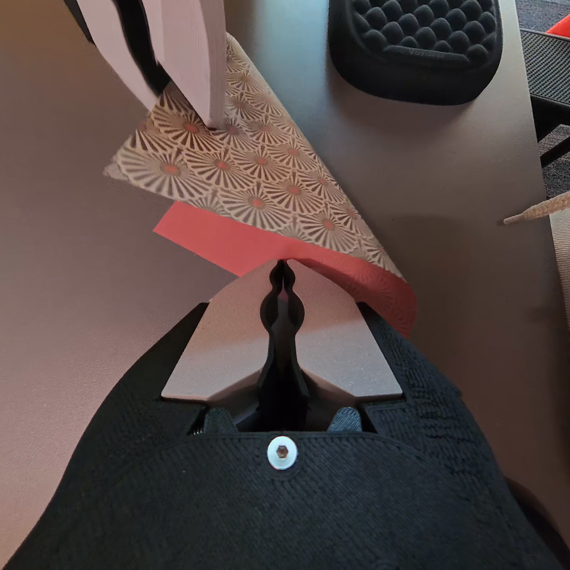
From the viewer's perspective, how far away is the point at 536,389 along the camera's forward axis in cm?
13.9

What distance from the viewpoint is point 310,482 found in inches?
1.80

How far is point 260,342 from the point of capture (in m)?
0.08

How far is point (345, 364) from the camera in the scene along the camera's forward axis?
0.236 ft

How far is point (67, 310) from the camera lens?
0.13 meters

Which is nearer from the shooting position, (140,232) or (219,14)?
(219,14)

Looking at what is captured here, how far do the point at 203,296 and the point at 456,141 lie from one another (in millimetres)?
203

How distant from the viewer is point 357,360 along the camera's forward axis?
0.239 feet

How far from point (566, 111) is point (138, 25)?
38.5cm

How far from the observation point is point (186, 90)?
8.2 cm

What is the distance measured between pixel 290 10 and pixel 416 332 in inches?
10.27

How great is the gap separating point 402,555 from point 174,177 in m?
0.10

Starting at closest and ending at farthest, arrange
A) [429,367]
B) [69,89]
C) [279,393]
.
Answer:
[429,367], [279,393], [69,89]

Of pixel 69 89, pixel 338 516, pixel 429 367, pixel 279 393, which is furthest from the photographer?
pixel 69 89

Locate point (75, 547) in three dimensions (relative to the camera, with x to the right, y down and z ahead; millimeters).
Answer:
(-33, 41, 39)

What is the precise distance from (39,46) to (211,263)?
202 millimetres

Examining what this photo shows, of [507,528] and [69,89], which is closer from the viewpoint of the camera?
[507,528]

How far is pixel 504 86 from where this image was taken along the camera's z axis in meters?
0.19

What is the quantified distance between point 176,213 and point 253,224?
0.09 meters

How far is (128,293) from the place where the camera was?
5.39 inches

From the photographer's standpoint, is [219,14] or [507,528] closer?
[507,528]

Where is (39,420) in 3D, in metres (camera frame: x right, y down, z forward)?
(-0.118, 0.065, 0.119)

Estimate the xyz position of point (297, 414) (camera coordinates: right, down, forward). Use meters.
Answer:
(0.006, 0.066, 0.128)
